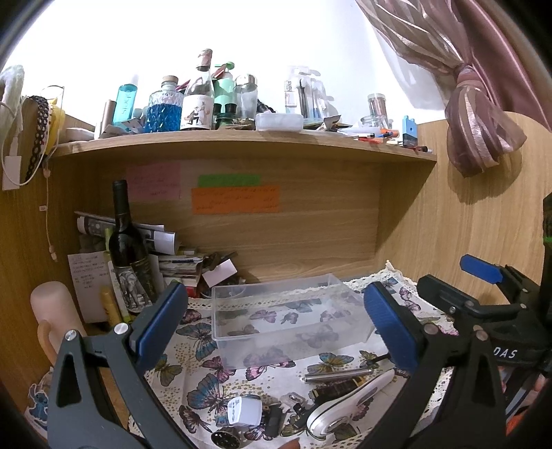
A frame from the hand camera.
I want to know how far the surface at (313, 228) is from the camera. (Unit: metres)
Answer: 0.552 meters
Depth estimate for the surface at (223, 48), please. (Unit: metres)
Answer: 0.415 meters
Say the depth of the surface at (337, 56). (Unit: metres)
Answer: 0.489 meters
Guess how far the surface at (174, 204) is from the lens. (Unit: metres)
Answer: 0.454 meters
Estimate the camera's range to the surface at (392, 124). (Unit: metres)
Answer: 0.450 meters
The surface at (165, 359) is how far from the surface at (313, 228) (metres)?
Answer: 0.456 meters
The surface at (405, 87) is how far from the camera (metres)?
Answer: 0.441 meters
Report the depth value at the surface at (165, 359). (Unit: metres)
Answer: 0.256 meters
